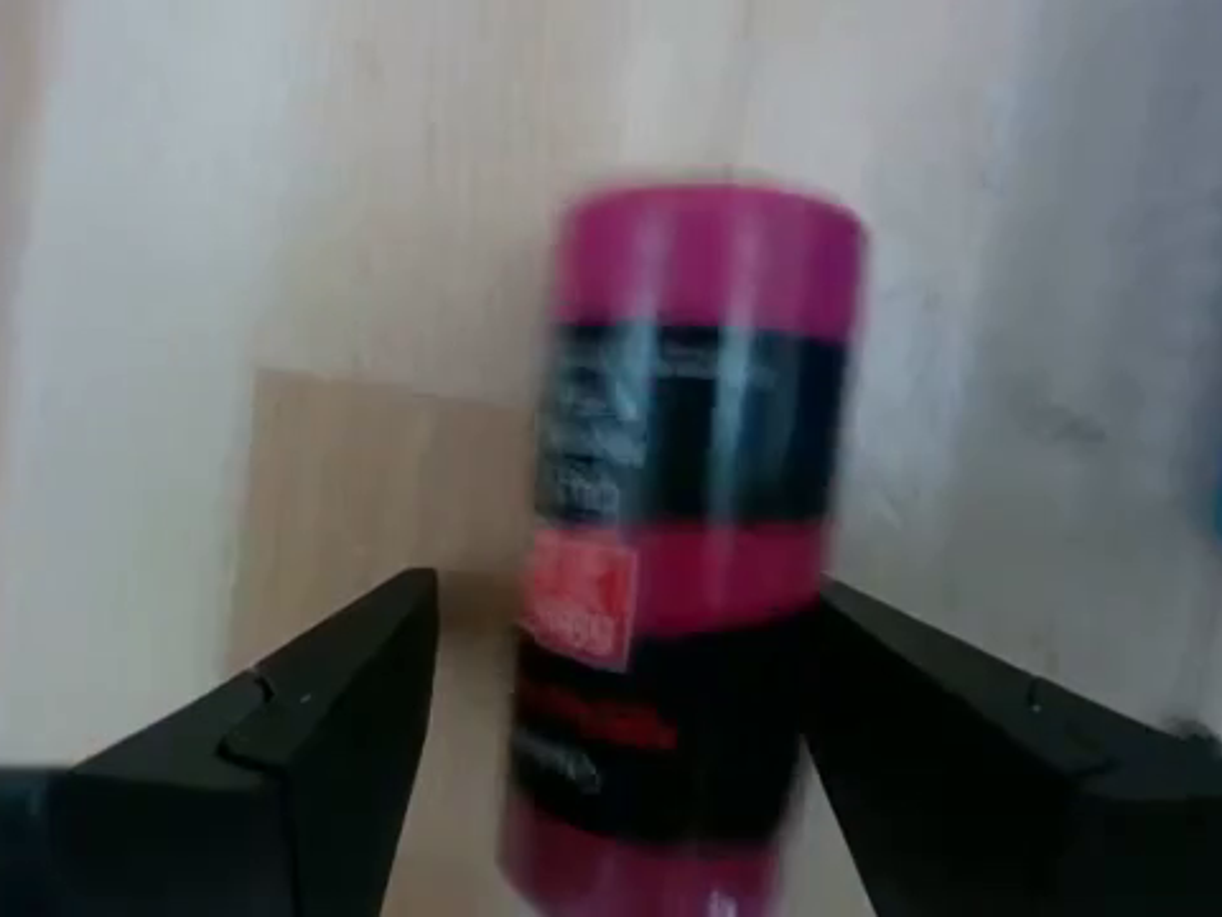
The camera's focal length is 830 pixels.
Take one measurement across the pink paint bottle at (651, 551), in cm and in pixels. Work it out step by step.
Actual size ~ 2.9 cm
Edge pixels: (536, 539), (819, 569)
Size in the image = sqrt((819 - 536)**2 + (569 - 539)**2) = 285 px
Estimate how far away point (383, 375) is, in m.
0.108
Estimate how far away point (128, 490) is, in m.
0.110
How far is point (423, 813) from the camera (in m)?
0.112
